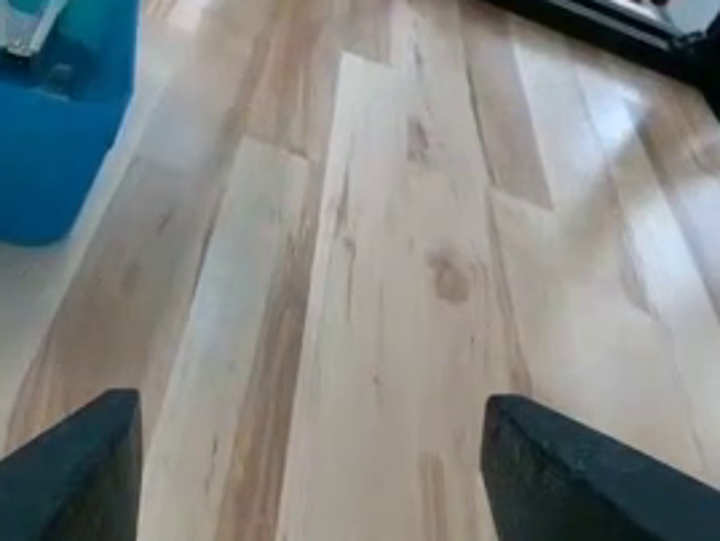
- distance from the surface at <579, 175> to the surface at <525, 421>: 0.48m
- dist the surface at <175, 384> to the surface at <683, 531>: 0.23m
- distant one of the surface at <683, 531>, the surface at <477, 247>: The surface at <477, 247>
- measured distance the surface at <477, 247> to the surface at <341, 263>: 0.09m
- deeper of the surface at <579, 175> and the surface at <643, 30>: The surface at <643, 30>
